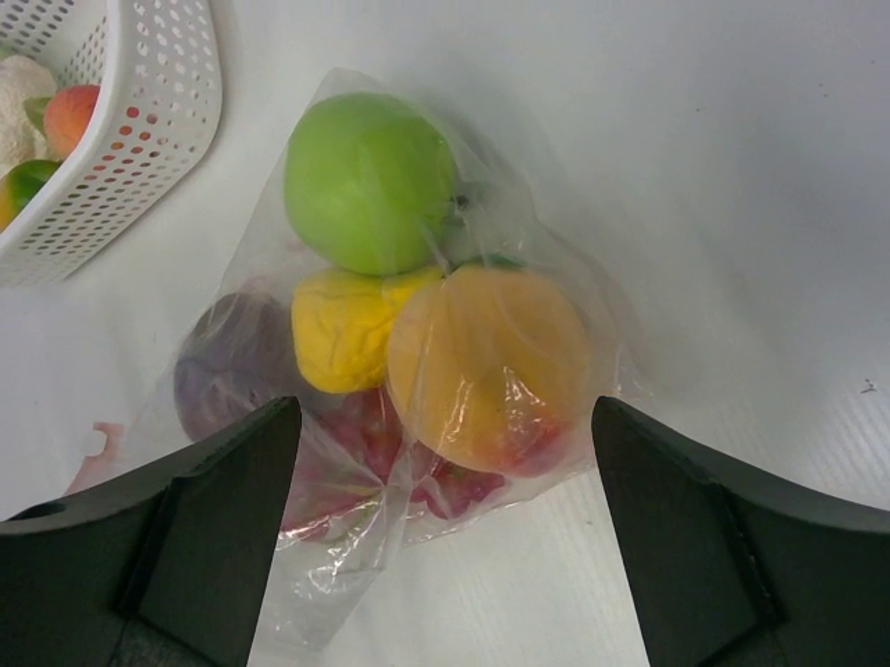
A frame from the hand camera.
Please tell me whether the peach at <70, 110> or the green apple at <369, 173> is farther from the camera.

peach

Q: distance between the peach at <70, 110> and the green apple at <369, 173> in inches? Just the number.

11.0

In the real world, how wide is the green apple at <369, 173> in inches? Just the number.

2.8

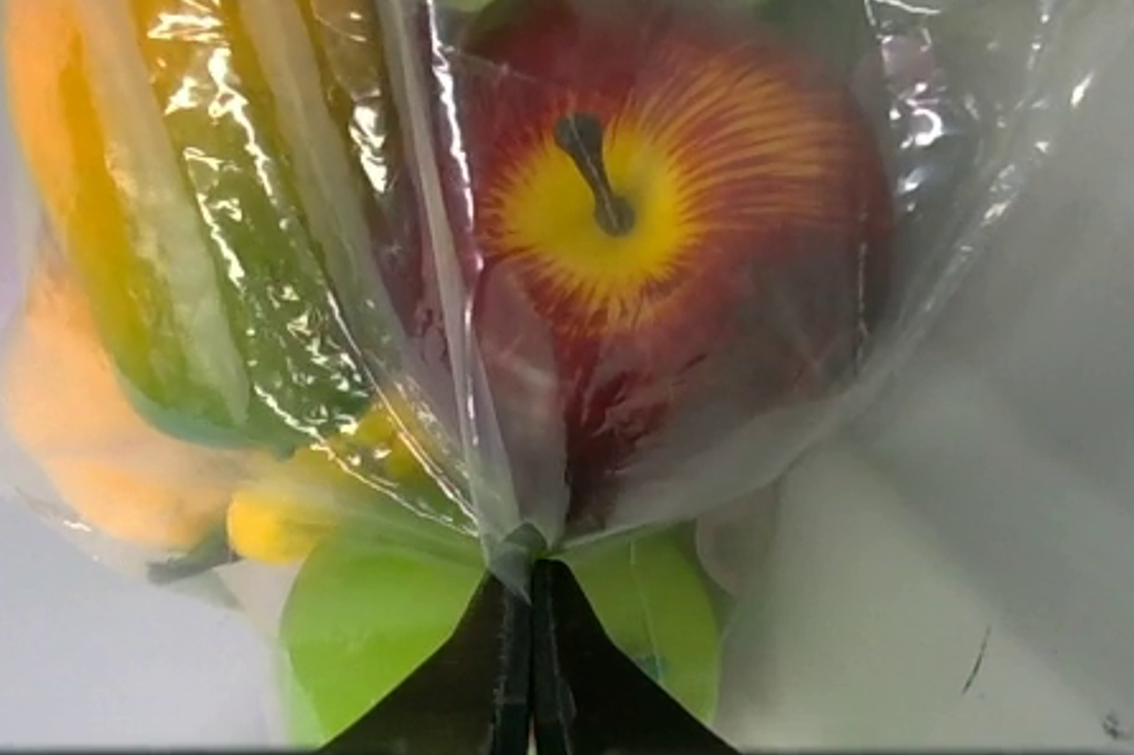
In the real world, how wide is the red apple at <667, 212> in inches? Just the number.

2.8

